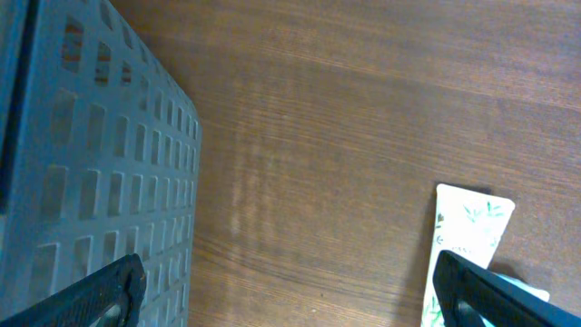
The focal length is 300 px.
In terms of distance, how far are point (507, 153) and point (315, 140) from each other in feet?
0.743

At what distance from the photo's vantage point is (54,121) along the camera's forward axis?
12.9 cm

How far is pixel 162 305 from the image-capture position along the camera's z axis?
0.265 m

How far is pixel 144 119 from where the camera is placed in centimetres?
21.9

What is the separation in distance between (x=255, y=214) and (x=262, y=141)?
0.093 m

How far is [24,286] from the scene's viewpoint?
4.63 inches

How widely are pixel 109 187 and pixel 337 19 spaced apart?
33.7 centimetres

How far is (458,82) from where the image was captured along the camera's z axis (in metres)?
0.360

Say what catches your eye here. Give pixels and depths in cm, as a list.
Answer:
- tube (465, 238): 32.8 cm
- grey perforated crate (91, 155): 15.6 cm

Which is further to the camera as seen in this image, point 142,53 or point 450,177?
point 450,177

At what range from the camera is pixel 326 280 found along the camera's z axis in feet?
1.143

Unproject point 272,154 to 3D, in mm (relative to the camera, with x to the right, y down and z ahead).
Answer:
(-24, -12, 372)

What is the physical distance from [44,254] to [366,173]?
0.306 m

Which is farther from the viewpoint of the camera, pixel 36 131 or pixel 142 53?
pixel 142 53

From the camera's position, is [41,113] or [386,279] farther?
[386,279]

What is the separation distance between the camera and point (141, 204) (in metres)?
0.217

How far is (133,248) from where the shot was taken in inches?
8.15

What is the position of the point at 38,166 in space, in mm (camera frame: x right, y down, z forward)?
(-106, 1, 121)
